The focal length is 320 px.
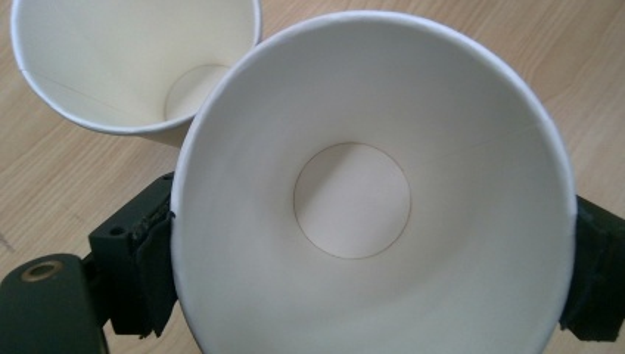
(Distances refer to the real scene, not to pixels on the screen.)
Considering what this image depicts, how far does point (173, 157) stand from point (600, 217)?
0.597 ft

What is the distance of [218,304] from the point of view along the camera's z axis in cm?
7.7

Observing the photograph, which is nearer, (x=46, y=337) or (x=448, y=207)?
(x=46, y=337)

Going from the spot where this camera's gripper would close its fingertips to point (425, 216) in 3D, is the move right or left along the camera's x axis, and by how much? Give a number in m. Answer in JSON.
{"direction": "right", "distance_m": 0.032}

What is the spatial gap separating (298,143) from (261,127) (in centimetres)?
3.2

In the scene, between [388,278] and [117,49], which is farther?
[117,49]

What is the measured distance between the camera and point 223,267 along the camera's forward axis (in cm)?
8.4

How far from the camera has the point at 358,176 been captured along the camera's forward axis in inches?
5.80

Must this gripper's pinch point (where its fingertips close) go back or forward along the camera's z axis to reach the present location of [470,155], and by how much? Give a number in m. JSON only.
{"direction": "back", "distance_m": 0.023}

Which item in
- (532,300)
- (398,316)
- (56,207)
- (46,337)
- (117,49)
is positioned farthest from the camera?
(56,207)

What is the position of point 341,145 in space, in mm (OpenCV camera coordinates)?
(13, -15, 151)

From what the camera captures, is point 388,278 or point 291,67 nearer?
point 291,67

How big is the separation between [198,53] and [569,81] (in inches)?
8.78

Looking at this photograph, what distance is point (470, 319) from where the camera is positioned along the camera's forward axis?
78mm

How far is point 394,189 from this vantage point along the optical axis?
142 mm

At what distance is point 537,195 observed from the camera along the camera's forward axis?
0.233 feet

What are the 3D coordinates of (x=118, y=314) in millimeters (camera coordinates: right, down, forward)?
(-38, 27, 63)

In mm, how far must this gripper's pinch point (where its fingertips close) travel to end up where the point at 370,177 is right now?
38

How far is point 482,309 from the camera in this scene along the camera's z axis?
7.7 cm

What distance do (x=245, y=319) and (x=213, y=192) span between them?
3.3 centimetres

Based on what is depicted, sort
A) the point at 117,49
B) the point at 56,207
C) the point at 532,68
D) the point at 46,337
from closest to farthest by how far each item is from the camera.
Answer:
the point at 46,337
the point at 117,49
the point at 56,207
the point at 532,68

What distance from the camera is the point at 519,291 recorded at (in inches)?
2.79

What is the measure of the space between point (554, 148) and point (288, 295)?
79mm

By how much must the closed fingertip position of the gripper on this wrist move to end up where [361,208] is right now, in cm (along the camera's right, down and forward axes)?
(1.3, 1.2, 3.5)

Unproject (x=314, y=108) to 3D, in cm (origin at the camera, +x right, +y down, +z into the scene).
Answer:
(0.1, -2.1, 10.0)

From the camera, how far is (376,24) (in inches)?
2.80
